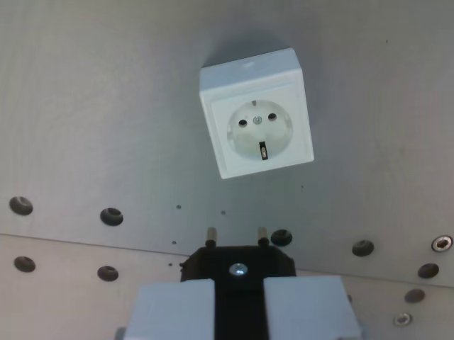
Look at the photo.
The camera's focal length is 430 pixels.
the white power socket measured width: 59 mm
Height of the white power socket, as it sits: 51 mm
